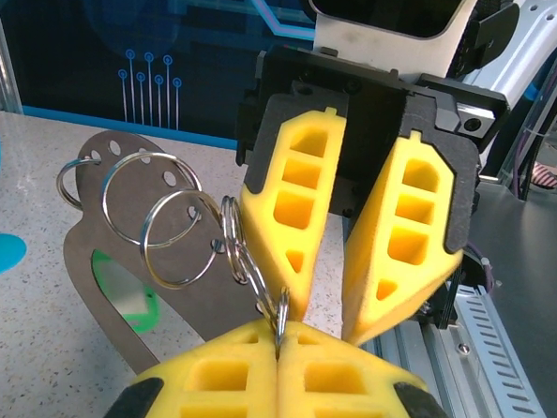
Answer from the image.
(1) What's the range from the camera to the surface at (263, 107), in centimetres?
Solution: 14.2
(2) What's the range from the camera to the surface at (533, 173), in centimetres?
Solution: 68.5
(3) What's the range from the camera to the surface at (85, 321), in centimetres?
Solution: 32.4
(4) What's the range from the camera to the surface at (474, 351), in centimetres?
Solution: 35.3
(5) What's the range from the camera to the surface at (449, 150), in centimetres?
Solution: 11.4
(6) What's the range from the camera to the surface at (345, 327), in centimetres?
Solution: 10.4
